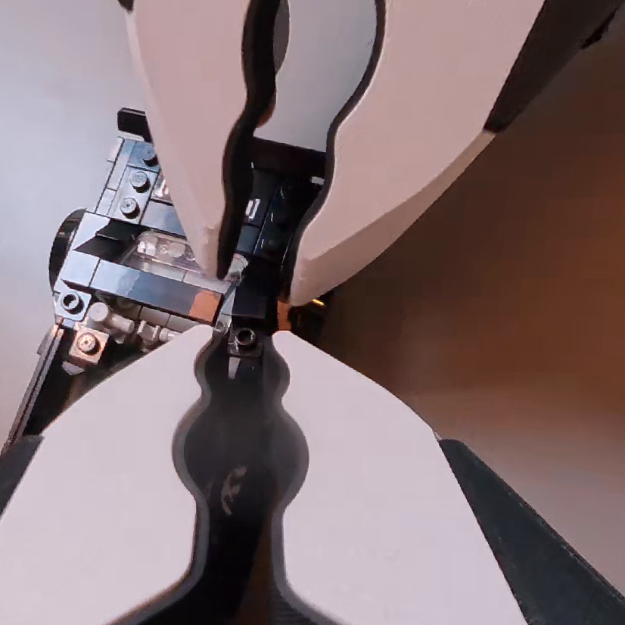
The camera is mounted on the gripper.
### What is the distance between point [247, 469] and point [44, 176], measured point to point?
A. 20 cm B. 33 cm C. 12 cm D. 8 cm
C

### Can you tell me whether point [401, 558] or point [102, 331] is closer to the camera?
A. point [401, 558] B. point [102, 331]
A

### Can you tell me whether point [44, 176] or point [169, 592] is closer to the camera?
A. point [44, 176] B. point [169, 592]
B

### What's nearer the camera in this picture, point [175, 68] or point [212, 439]?
A. point [212, 439] B. point [175, 68]
B

### What's the depth to point [247, 469]?
A. 23 cm B. 15 cm
B

